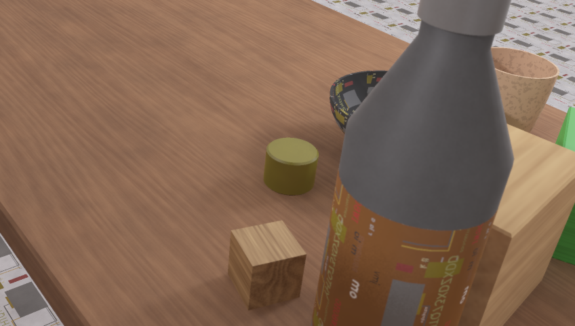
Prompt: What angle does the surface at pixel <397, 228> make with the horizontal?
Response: 90°

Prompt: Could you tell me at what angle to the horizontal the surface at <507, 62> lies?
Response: 86°

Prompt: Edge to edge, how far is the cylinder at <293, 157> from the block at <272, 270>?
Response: 7.3 centimeters

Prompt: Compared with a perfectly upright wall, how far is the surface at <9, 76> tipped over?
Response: 90°

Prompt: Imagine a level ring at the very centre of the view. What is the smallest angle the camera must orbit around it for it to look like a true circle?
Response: 59°

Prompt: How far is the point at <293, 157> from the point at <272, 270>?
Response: 11.9 centimeters

